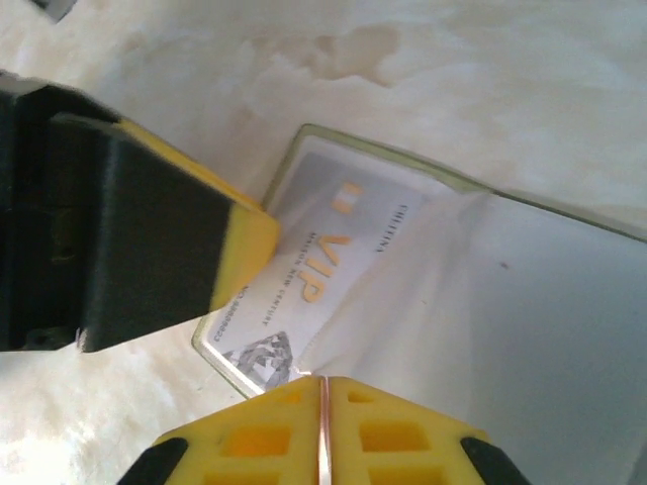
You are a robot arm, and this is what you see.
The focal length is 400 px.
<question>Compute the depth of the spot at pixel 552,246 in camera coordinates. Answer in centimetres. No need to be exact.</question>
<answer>approximately 12 cm</answer>
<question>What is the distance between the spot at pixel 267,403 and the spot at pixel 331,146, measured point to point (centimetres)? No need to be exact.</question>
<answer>approximately 11 cm</answer>
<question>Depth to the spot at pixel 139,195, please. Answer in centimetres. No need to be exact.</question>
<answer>approximately 10 cm</answer>
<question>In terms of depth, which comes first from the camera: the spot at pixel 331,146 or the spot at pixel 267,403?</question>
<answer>the spot at pixel 267,403</answer>
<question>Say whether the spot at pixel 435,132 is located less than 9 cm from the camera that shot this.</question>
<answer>no</answer>
